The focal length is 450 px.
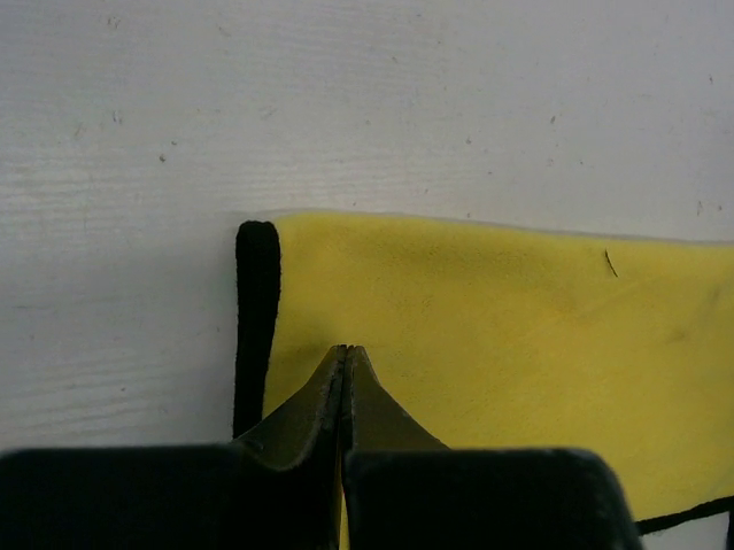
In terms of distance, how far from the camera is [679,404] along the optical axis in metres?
0.23

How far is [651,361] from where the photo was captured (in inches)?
8.69

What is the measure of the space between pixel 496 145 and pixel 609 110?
6.5 centimetres

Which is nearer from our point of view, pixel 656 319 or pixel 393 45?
pixel 393 45

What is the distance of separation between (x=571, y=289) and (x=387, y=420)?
0.15m

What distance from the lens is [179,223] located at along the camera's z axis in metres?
0.16

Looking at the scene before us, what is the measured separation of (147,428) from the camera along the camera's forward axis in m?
0.16

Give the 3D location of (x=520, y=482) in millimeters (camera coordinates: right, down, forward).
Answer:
(11, 15, 32)

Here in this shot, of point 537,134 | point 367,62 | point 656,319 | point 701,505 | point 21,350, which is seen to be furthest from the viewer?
point 701,505

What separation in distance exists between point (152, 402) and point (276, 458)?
4.38 inches

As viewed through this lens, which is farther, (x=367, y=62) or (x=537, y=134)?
(x=537, y=134)

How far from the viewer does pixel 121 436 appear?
0.508 ft

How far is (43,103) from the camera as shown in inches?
5.59

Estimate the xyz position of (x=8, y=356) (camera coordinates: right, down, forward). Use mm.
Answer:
(-115, 26, 144)

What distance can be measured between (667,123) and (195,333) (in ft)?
0.79

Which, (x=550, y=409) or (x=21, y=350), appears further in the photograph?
(x=550, y=409)

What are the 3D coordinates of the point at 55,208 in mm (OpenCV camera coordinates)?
(-101, -22, 145)

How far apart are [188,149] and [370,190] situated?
67 millimetres

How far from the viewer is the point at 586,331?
206 mm

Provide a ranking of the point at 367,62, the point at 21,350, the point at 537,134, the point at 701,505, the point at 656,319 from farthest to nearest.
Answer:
the point at 701,505, the point at 656,319, the point at 537,134, the point at 367,62, the point at 21,350

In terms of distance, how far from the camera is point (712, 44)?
0.735 feet

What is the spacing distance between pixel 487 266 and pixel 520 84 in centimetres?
8.1

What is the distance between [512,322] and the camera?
194mm
